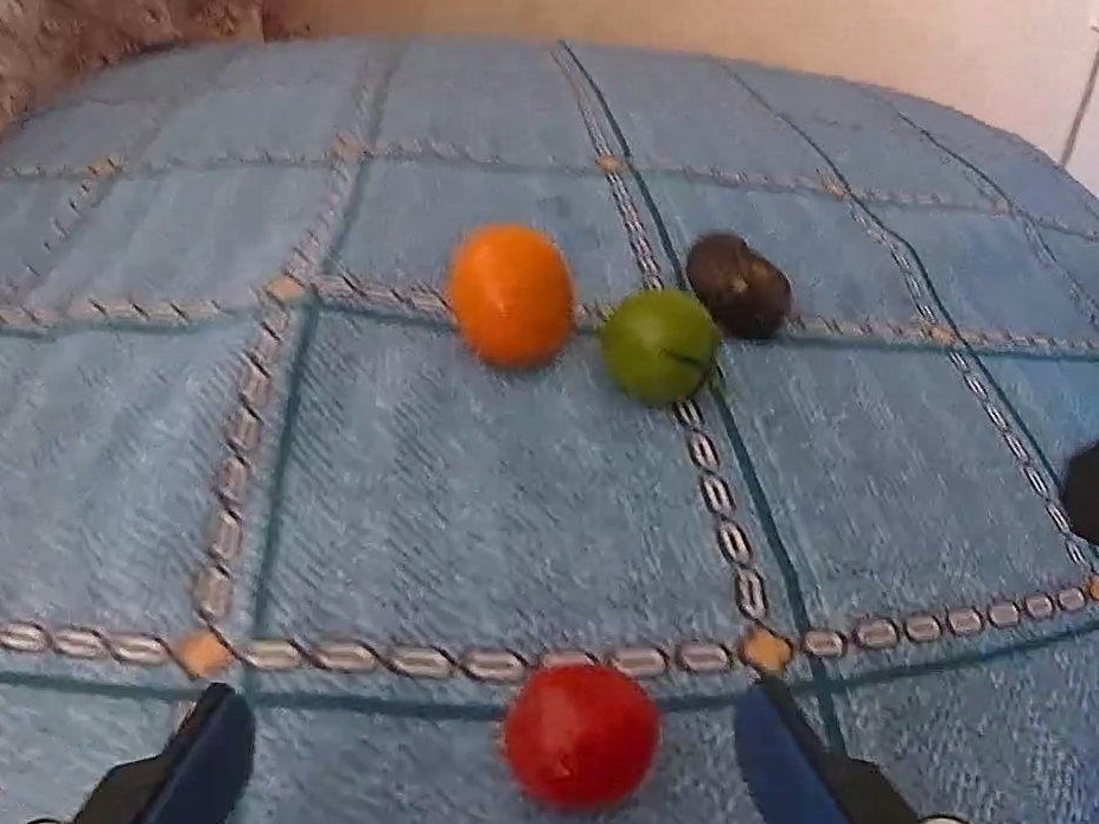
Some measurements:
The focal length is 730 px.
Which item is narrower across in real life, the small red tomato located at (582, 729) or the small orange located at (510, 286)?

the small red tomato

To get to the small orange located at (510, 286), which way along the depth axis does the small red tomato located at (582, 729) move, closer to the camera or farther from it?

farther

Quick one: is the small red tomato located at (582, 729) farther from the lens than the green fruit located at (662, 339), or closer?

closer

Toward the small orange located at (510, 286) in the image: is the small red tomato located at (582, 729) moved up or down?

up

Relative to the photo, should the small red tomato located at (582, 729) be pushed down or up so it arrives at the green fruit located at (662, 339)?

up

